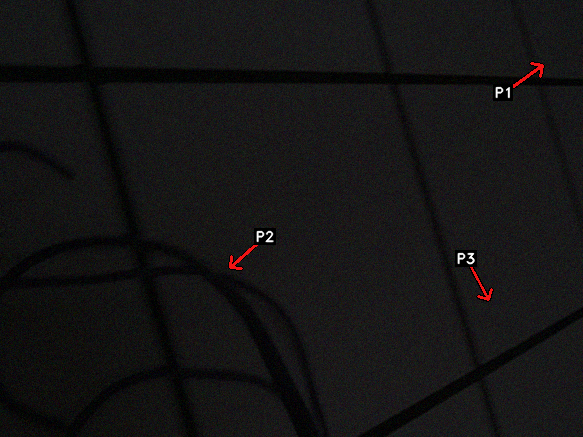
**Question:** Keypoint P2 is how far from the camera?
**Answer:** 5.7 in

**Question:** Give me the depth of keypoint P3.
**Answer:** 7.9 in

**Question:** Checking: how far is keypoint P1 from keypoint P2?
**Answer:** 7.7 in

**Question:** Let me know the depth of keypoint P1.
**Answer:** 10.5 in

